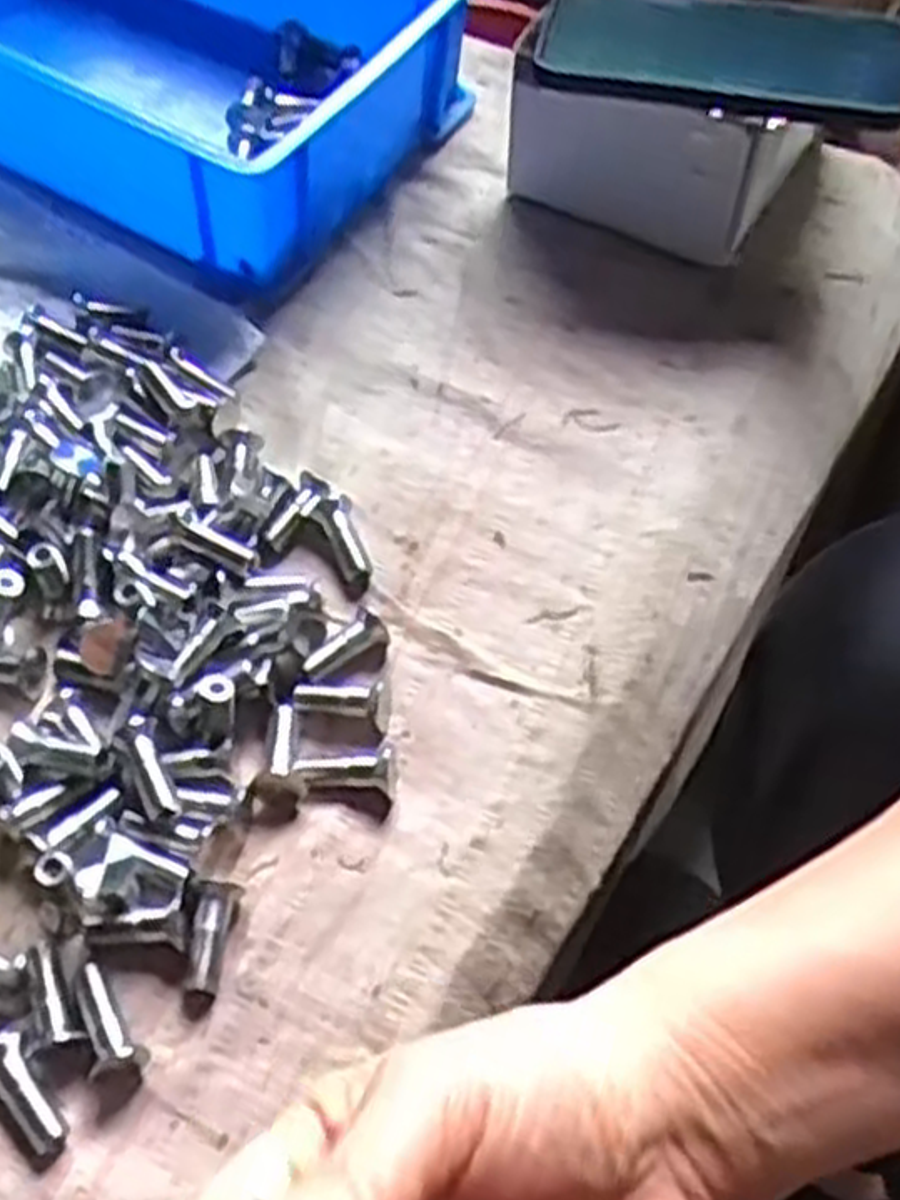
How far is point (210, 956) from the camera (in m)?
0.41
